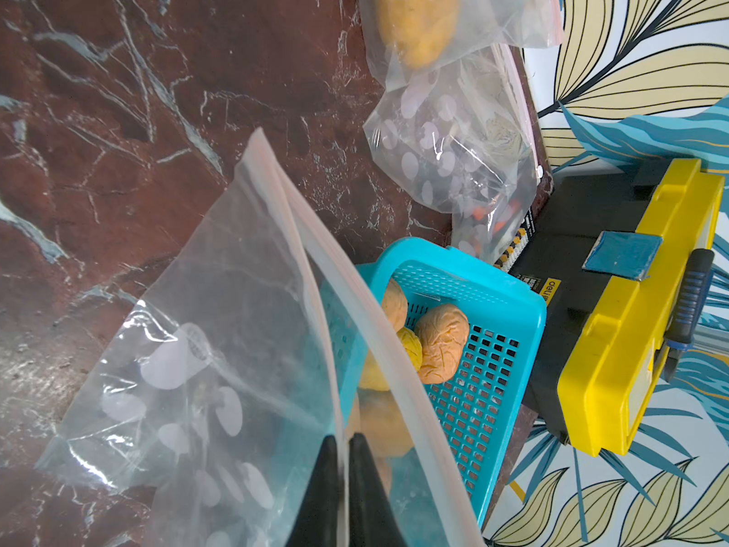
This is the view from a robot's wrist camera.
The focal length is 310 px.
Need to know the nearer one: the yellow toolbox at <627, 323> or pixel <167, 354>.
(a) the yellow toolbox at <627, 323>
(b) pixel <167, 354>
(b)
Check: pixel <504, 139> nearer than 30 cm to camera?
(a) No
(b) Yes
(a)
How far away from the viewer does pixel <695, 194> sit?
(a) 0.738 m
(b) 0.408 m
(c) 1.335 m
(b)
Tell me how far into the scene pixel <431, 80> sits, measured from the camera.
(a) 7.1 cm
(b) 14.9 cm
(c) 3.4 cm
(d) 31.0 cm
(d)
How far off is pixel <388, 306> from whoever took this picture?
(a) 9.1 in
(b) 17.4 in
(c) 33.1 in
(a)
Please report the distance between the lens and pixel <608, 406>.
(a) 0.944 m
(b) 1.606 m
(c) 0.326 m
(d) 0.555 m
(c)
